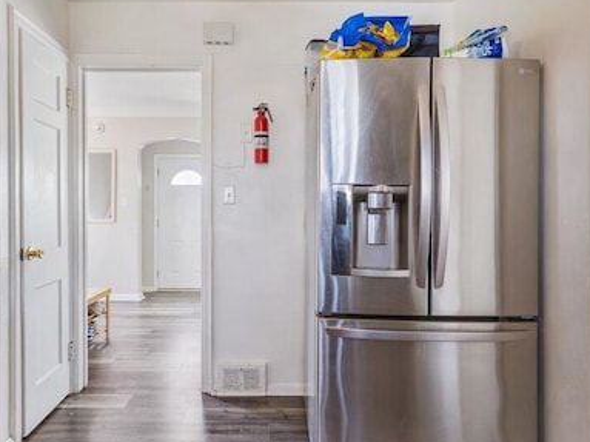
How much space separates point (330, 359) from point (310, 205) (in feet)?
2.47

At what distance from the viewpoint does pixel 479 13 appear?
8.87 ft

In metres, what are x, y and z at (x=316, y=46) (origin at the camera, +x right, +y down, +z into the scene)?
(0.11, -0.94, 2.64)

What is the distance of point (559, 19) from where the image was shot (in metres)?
1.95

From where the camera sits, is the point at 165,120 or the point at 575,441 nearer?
the point at 575,441

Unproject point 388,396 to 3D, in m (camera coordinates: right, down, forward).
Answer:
(0.37, 0.71, 2.02)

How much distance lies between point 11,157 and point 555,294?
242 cm

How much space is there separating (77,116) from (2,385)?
160 cm

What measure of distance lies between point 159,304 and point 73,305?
3219 mm

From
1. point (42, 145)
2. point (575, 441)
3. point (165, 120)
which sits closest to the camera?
point (575, 441)

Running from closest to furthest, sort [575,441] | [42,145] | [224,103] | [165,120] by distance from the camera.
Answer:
[575,441], [42,145], [224,103], [165,120]

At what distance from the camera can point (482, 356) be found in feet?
6.65

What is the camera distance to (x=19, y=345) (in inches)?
90.5

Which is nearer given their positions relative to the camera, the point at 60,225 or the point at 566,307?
the point at 566,307

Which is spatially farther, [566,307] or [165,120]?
[165,120]

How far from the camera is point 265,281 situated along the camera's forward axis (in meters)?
3.02

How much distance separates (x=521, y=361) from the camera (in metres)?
2.05

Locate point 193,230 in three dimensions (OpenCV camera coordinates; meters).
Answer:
(-1.56, 0.14, 7.41)

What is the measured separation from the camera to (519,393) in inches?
80.4

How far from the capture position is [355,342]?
203 cm

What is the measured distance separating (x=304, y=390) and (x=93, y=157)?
15.3 ft

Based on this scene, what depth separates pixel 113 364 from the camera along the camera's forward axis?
3599 mm

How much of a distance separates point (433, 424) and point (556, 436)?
1.53 ft
